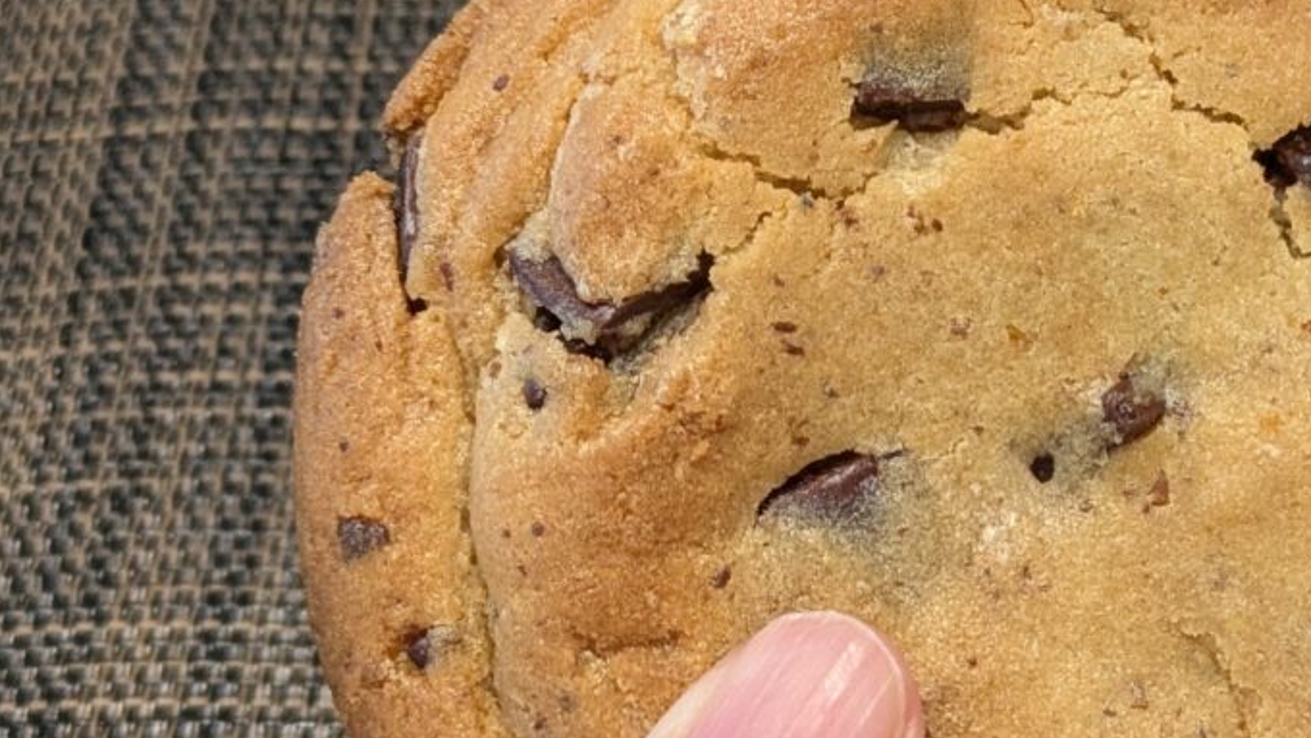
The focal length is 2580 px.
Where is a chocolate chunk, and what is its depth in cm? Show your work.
Location: (600, 315)
Edge pixels: (527, 297), (696, 303)
Apparent span = √((696 − 527)² + (303 − 297)²) = 169 px
Physical span ≈ 1.3 cm
Depth = focal length × physical span / apparent span = 2580 × 1.3 / 169 = 19.8 cm
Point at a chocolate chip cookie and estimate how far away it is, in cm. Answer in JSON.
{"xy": [1061, 449], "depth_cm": 19.4}
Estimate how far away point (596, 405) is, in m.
0.191
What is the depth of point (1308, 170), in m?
0.198
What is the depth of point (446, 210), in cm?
20.3
